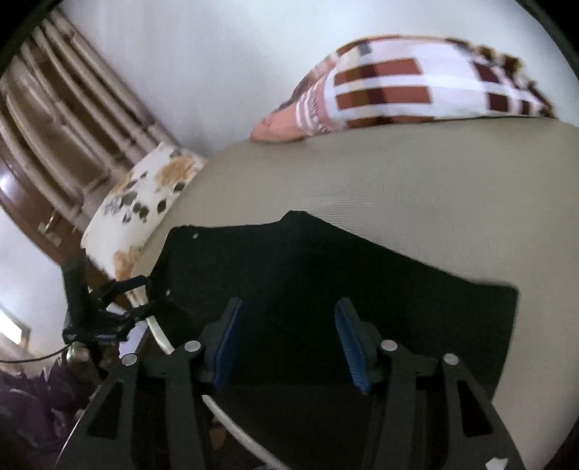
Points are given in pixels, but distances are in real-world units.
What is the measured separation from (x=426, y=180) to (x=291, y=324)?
0.226m

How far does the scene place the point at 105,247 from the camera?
649 mm

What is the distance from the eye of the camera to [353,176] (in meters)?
0.298

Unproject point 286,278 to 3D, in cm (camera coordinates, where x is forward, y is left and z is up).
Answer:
(23.9, 0.3, -3.6)

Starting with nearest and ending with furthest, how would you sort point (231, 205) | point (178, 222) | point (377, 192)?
point (377, 192), point (231, 205), point (178, 222)

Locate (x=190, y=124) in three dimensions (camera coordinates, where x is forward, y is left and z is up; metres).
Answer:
(0.883, 0.479, 0.583)

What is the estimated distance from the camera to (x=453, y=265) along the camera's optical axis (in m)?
0.161

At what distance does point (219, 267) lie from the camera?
29.9cm

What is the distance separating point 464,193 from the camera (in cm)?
18.7

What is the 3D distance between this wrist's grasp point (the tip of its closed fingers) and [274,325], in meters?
0.098

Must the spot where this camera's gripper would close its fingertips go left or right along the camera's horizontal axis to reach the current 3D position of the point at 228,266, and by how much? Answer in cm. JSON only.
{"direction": "left", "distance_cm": 8.4}

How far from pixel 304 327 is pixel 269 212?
20.7 centimetres

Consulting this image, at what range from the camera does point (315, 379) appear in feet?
0.532

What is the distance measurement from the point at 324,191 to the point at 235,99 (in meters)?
0.622

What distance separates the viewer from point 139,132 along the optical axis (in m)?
0.854

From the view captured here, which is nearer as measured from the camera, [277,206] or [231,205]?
[277,206]

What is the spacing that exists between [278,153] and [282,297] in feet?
1.201

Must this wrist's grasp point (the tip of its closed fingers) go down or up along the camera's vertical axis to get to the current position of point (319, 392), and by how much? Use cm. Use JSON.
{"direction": "down", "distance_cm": 8.6}

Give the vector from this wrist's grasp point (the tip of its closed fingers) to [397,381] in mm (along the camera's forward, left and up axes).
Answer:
(-73, -34, -8)

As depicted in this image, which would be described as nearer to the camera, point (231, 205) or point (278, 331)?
point (278, 331)

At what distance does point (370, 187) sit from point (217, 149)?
0.936 metres

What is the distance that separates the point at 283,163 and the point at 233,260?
0.793 feet

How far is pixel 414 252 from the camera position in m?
0.189

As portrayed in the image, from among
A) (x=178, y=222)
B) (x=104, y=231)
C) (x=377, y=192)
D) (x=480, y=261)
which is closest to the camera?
(x=480, y=261)

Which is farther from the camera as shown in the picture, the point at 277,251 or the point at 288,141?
the point at 288,141

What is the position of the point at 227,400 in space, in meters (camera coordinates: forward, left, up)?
(0.184, 0.065, -0.162)

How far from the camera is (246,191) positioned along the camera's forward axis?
17.45 inches
